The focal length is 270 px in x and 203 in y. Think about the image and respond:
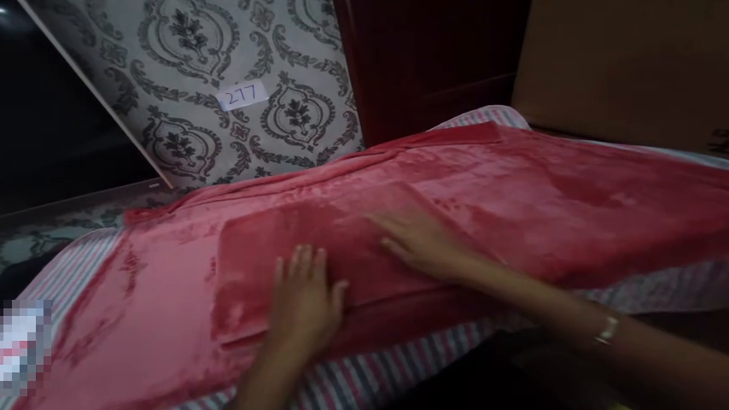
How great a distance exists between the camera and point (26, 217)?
1.904 feet

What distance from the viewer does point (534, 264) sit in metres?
0.52

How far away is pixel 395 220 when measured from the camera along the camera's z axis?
0.41m

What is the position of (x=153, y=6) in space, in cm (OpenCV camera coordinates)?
(-41.6, -52.7, 39.2)

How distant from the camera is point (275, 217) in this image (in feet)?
1.82

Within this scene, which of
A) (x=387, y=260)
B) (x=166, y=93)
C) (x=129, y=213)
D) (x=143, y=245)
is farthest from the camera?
(x=129, y=213)

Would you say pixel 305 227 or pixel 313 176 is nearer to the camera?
pixel 305 227

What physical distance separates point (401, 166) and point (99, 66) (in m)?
0.80

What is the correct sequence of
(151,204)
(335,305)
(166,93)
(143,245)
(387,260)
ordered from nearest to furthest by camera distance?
(335,305) → (387,260) → (166,93) → (143,245) → (151,204)

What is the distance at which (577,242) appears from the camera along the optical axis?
0.56 meters

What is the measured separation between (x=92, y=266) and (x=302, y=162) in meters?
0.66

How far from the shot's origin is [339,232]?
0.50m

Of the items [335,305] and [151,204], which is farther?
[151,204]

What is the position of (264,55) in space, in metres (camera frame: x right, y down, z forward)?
(-0.230, -0.472, 0.565)

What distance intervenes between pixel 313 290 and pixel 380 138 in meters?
0.69

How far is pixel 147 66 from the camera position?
46.3 cm

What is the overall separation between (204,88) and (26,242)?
0.86 meters

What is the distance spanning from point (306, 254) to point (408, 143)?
2.052ft

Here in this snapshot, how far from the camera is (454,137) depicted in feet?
2.94

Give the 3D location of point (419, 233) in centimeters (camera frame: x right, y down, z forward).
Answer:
(6.3, 4.4, 39.2)

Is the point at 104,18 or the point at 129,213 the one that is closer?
the point at 104,18

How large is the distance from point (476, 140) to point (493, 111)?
8.56 inches

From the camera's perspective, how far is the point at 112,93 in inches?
18.31
